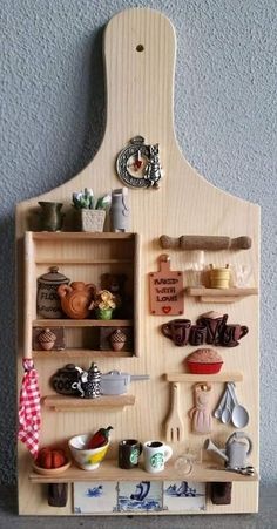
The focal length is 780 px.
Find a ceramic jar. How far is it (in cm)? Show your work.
Position in the image: (49, 293)
Edges: (47, 318), (53, 266)
Apparent size = √((53 - 47)² + (318 - 266)²) = 52 px
Physical size ≈ 2.4 cm
Distance = focal length · physical size / apparent size = 780 · 2.4 / 52 = 36.0 cm
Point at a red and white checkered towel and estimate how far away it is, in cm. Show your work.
Position in the image: (29, 408)
Edges: (29, 359), (34, 458)
Apparent size = √((34 - 29)² + (458 - 359)²) = 99 px
Physical size ≈ 4.5 cm
Distance = focal length · physical size / apparent size = 780 · 4.5 / 99 = 35.5 cm
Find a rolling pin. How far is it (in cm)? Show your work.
Position in the image: (204, 242)
Edges: (160, 242), (251, 243)
Apparent size = √((251 - 160)² + (243 - 242)²) = 91 px
Physical size ≈ 4.2 cm
Distance = focal length · physical size / apparent size = 780 · 4.2 / 91 = 36.0 cm
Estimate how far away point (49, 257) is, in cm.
36.4
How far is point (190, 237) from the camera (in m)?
0.36
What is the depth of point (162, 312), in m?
0.36
